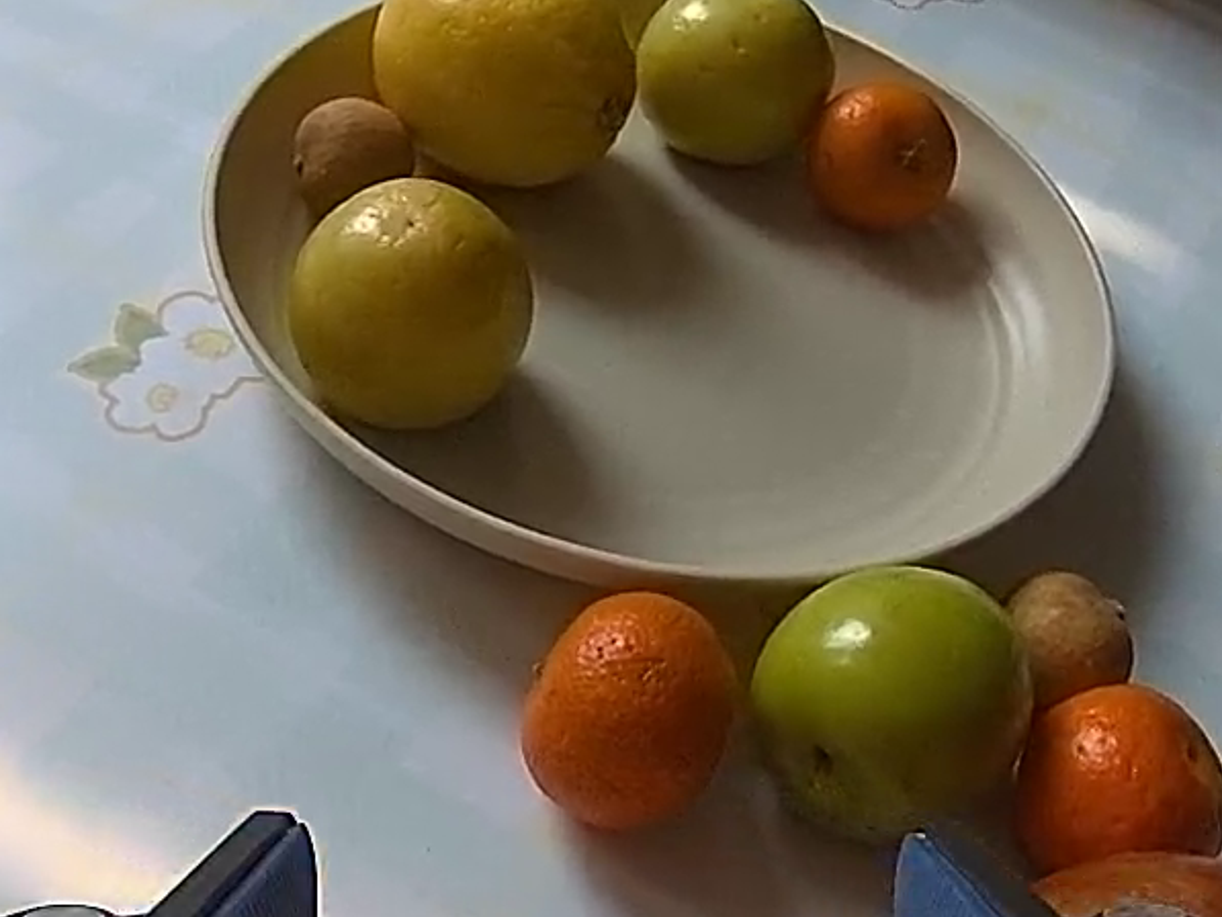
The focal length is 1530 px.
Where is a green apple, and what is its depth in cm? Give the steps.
Location: (893, 703)
Edges: (761, 748), (1021, 648)
Span in the image = √((1021 - 761)² + (748 - 648)²) = 279 px
Physical span ≈ 4.5 cm
Distance from the camera = focal length × physical span / span in the image = 1530 × 4.5 / 279 = 24.7 cm
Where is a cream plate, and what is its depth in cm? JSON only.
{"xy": [746, 398], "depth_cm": 32.3}
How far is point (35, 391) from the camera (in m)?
0.29
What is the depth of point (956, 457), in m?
0.32
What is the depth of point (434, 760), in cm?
25.7
